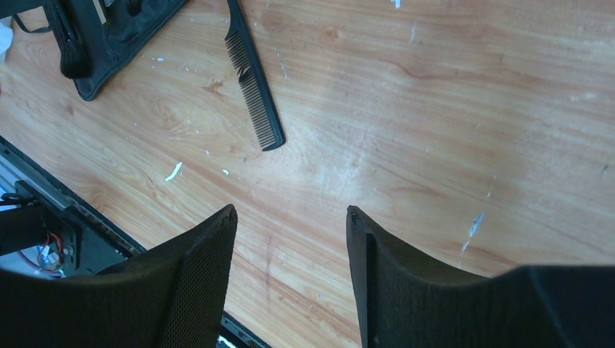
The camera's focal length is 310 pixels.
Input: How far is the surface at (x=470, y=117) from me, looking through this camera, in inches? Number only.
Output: 6.6
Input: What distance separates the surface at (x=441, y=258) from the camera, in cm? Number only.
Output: 18.8
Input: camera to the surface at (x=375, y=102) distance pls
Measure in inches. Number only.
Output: 7.6
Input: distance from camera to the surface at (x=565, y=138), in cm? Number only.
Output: 14.8
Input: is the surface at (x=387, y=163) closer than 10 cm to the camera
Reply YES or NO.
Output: NO
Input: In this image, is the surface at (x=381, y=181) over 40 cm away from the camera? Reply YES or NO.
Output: NO
